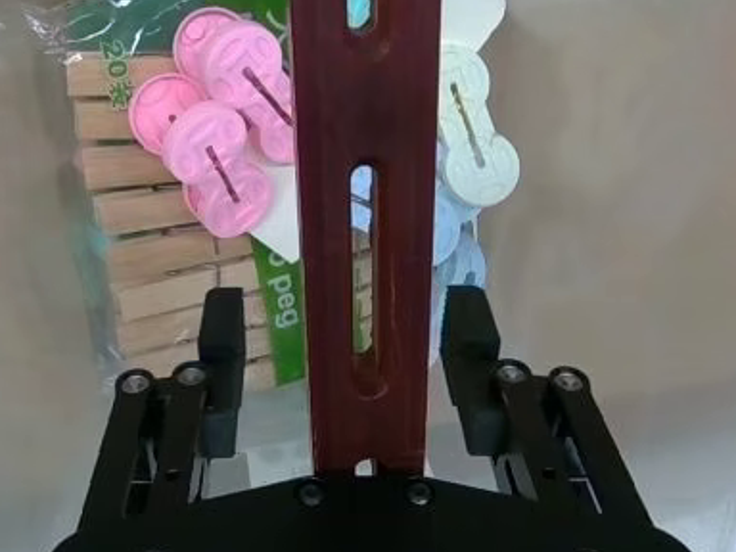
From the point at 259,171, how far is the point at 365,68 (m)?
around 0.120m
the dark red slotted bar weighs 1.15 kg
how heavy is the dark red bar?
1.15 kg
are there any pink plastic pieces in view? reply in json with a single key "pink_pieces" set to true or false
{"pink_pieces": true}
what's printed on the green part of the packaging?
white lettering, including "peg"
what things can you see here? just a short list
wooden pegs in a clear packet, pink, white and blue plastic pieces, a dark red slotted bar, a black gripper
